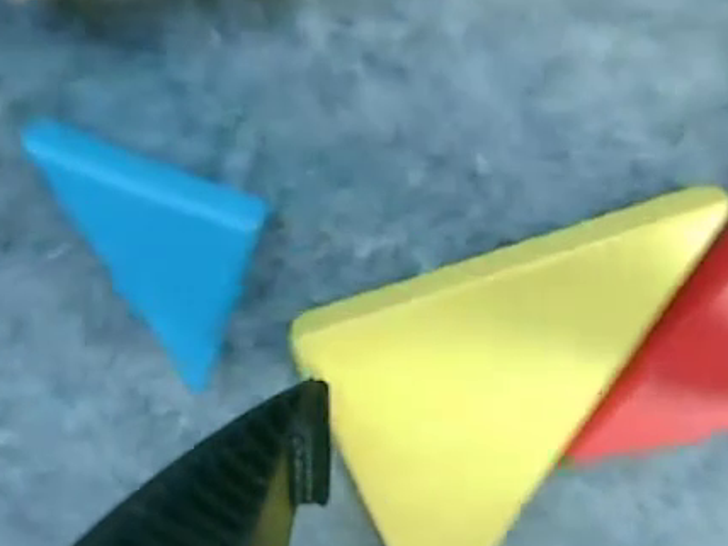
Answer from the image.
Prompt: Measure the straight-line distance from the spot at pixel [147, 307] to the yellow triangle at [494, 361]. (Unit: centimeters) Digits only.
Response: 5.4

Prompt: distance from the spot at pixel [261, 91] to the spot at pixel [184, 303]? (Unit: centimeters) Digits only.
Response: 3.3

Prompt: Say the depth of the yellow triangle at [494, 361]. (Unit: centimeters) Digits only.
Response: 12.0

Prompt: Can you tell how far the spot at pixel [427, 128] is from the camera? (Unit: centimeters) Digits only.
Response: 11.1

